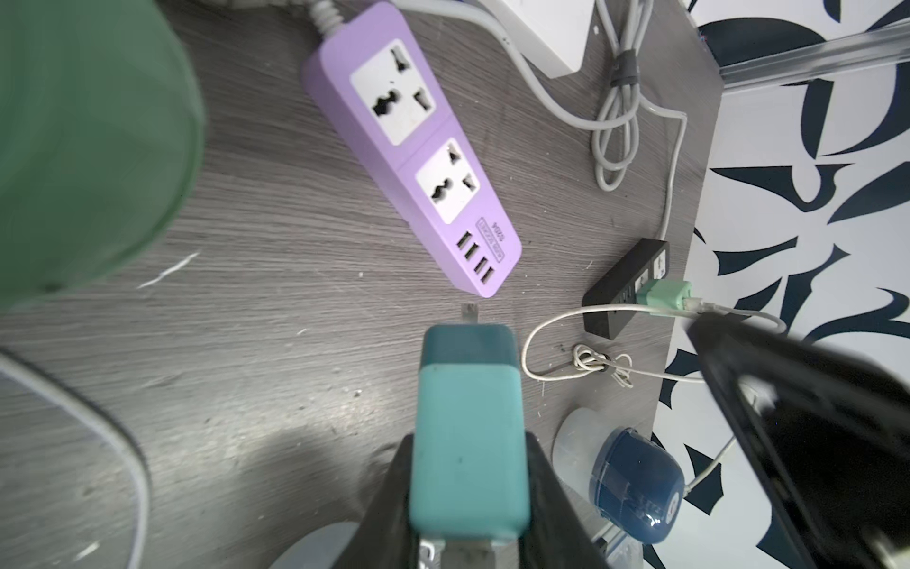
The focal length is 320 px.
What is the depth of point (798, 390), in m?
0.11
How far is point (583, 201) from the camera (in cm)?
32.5
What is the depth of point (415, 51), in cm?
15.5
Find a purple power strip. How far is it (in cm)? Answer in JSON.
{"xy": [371, 84], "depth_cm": 14.4}
